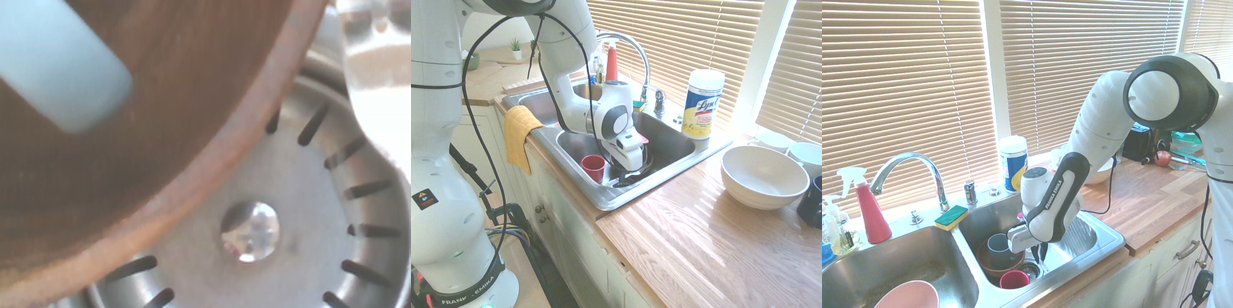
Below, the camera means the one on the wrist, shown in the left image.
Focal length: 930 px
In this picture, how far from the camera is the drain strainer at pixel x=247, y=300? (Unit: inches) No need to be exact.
The camera is 8 inches from the drain strainer at pixel x=247, y=300.

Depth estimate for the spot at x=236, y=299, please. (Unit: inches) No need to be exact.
Around 8 inches.

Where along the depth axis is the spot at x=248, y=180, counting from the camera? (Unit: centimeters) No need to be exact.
20 centimeters.

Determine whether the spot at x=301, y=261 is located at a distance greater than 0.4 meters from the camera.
No.

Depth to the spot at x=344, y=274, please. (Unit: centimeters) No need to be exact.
20 centimeters or so.

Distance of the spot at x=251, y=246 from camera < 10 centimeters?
No.

